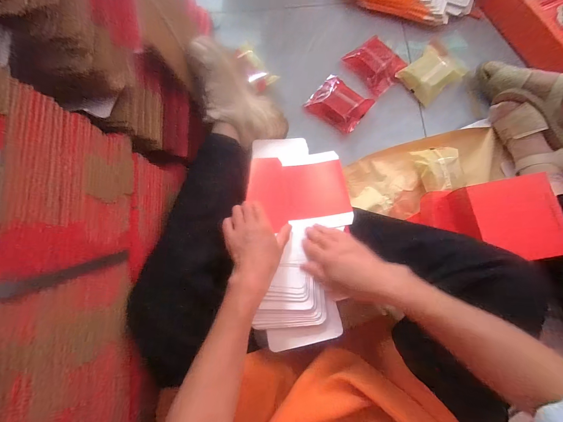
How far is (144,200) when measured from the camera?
0.402 m

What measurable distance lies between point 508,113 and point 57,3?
0.747m

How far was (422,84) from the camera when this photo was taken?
586 millimetres

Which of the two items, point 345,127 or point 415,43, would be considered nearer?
point 345,127

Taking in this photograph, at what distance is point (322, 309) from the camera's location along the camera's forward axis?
1.236ft

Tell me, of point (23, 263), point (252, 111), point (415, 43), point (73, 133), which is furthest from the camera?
point (415, 43)

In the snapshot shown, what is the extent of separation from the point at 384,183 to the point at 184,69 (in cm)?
45.8

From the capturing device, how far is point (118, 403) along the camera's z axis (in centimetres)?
31.5

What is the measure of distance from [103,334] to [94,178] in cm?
18.7

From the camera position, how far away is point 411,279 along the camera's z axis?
299mm

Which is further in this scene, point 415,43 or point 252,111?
point 415,43

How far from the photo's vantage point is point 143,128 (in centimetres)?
41.0

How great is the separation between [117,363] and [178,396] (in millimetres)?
113

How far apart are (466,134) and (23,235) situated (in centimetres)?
76.2

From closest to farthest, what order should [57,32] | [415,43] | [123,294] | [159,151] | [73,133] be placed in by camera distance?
[57,32], [73,133], [123,294], [159,151], [415,43]

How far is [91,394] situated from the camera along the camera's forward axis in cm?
28.3

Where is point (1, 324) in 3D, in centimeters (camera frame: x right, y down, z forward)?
(-22.4, 9.1, 20.8)

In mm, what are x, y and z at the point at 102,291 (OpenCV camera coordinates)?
(-211, 95, 306)

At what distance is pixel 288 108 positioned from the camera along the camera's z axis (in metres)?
0.622

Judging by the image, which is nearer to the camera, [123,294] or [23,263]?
[23,263]

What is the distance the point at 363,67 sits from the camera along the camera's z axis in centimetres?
60.5

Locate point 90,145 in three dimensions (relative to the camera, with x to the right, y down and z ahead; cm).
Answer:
(-23.7, -8.1, 32.3)

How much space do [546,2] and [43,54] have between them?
38.15 inches
